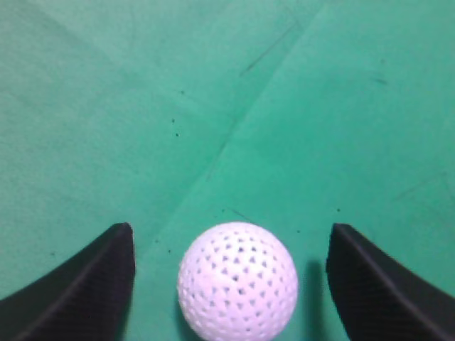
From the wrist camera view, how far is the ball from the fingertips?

0.8 inches

